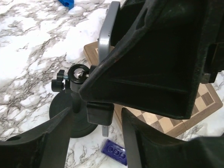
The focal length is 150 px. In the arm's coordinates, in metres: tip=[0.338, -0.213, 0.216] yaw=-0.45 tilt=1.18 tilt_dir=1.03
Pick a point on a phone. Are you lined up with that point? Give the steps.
Phone: at (104, 41)
Where the gripper would land if lowered vertically: (96, 111)
Gap right in the picture ≈ -0.007 m (as if seen from straight overhead; perspective puts the point's pixel right of the landing spot)
Gap up in the picture ≈ 0.032 m
Picture right, in the arm's axes = (cos(yaw), sin(yaw)) = (cos(-0.45), sin(-0.45)) = (0.900, -0.435)
Picture up, in the arm's axes = (-sin(yaw), cos(yaw)) = (0.435, 0.900)
Move = gap right × picture right + gap up × picture up = -0.007 × (0.900, -0.435) + 0.032 × (0.435, 0.900) = (0.008, 0.032) m
New position = tip + move = (0.338, -0.213) + (0.008, 0.032) = (0.346, -0.181) m
Distance to move = √(0.008² + 0.032²) = 0.033 m
Lined up (within 0.02 m)? 0.033 ≥ 0.02, so no
